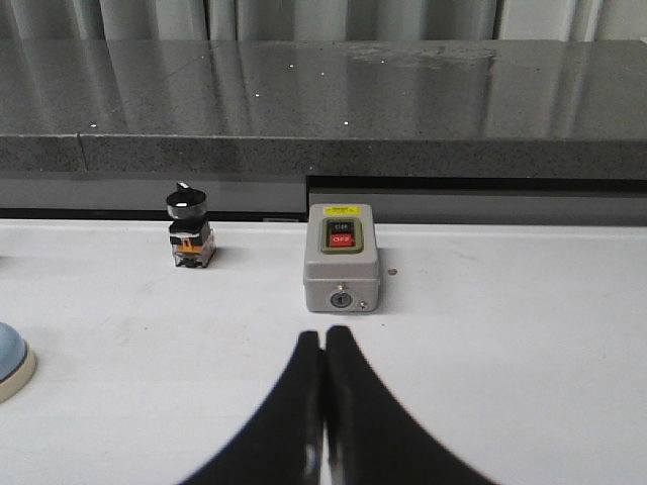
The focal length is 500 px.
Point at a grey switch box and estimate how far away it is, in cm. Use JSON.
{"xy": [342, 262], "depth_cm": 37.1}
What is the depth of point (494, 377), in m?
0.33
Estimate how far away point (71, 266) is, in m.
0.46
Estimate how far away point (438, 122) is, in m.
0.52
